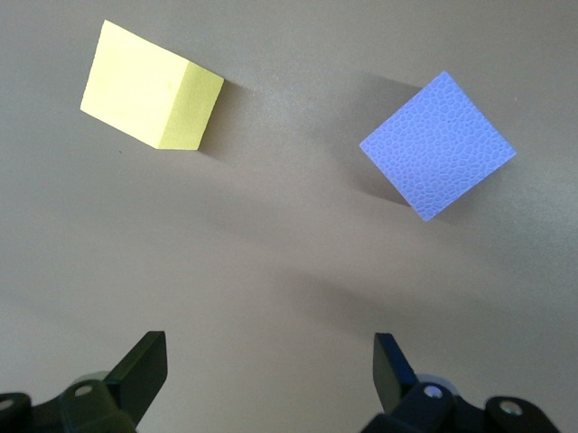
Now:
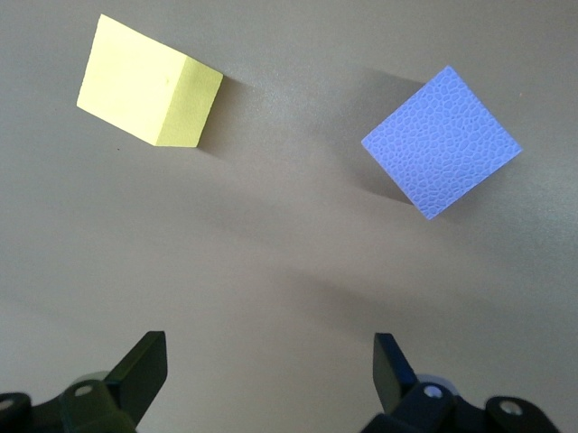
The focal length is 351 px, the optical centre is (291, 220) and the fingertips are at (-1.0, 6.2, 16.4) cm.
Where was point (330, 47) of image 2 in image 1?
[330, 52]
